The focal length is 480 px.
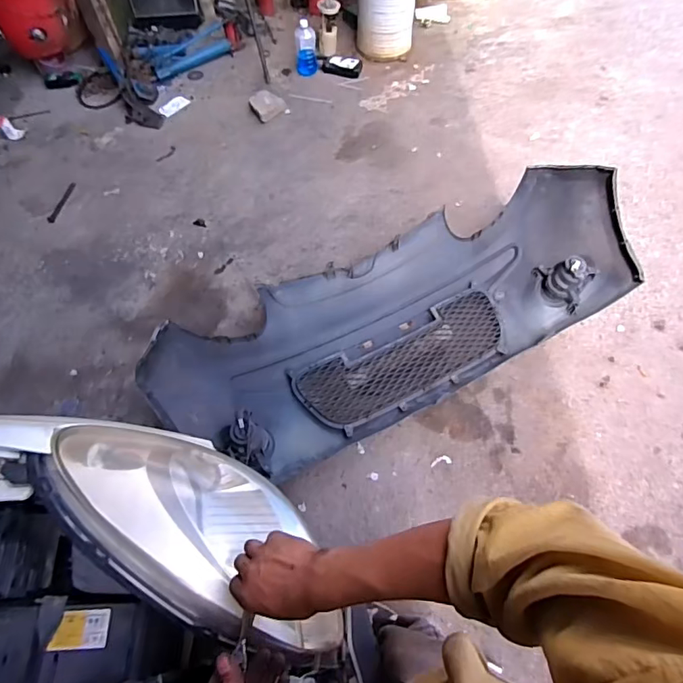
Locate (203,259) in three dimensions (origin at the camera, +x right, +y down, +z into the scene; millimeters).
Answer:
(-626, -372, 2169)

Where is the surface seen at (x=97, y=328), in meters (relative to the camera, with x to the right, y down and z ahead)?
(-1.034, -0.056, 2.033)

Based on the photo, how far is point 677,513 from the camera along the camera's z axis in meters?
1.449

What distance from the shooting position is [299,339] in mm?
1740

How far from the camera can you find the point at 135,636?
59.3 centimetres

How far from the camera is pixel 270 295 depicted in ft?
5.586

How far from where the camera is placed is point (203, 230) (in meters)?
2.285

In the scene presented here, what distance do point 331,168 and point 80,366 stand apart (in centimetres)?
150.5

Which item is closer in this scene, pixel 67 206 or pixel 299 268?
pixel 299 268

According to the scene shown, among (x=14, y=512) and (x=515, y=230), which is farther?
(x=515, y=230)

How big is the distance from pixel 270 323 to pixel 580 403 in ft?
3.702

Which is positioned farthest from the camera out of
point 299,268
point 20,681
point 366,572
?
point 299,268

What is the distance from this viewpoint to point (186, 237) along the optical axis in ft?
7.403

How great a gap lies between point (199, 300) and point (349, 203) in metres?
0.856

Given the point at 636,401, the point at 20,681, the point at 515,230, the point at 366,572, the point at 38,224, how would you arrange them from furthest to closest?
the point at 38,224
the point at 515,230
the point at 636,401
the point at 20,681
the point at 366,572

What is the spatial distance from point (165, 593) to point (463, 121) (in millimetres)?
2614

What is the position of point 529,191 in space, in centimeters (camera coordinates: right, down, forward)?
(72.2, -57.4, 183.8)

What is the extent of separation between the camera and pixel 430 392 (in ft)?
5.648

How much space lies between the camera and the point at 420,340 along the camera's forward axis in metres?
1.821

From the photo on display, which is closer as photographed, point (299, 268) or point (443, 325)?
point (443, 325)

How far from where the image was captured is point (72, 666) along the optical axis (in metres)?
0.569

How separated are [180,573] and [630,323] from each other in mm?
1885

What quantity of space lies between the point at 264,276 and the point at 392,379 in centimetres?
75.2
